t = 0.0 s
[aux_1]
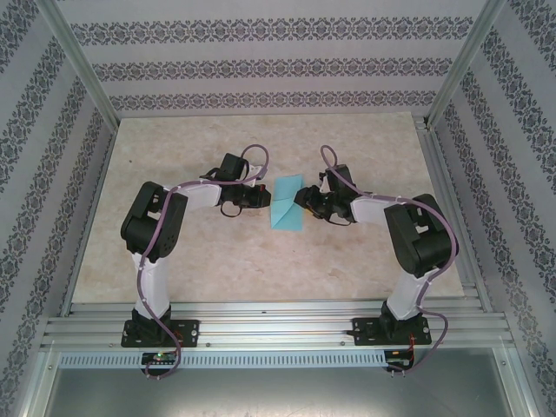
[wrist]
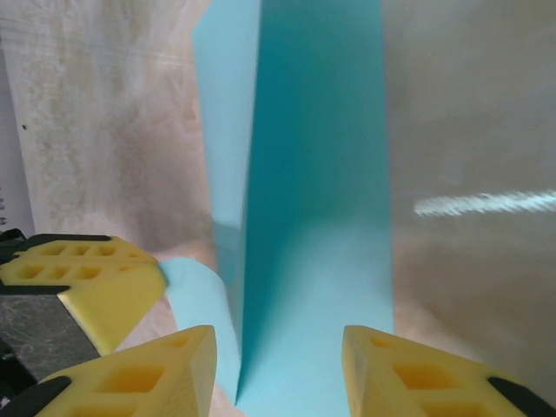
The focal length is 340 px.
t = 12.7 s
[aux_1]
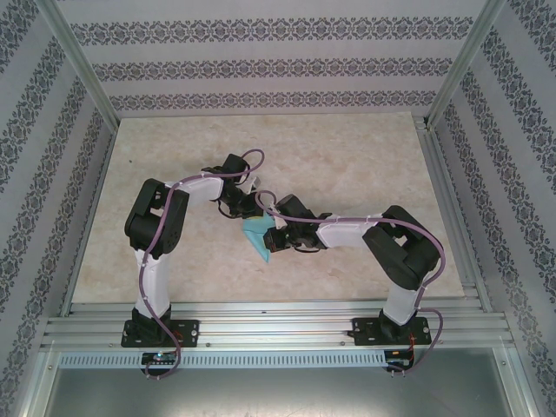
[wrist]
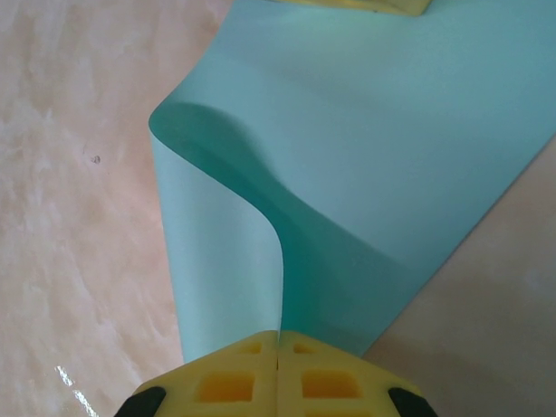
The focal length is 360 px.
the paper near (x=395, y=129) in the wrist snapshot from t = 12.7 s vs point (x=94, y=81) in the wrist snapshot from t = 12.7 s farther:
point (x=94, y=81) in the wrist snapshot from t = 12.7 s
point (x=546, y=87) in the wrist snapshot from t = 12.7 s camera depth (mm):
74
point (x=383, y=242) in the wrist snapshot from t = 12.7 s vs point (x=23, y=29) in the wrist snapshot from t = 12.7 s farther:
point (x=23, y=29) in the wrist snapshot from t = 12.7 s
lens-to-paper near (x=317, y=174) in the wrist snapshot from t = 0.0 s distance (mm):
122
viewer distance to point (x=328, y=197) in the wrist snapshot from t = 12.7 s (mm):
97
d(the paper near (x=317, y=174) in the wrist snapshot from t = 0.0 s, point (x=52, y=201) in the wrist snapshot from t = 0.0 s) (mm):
449
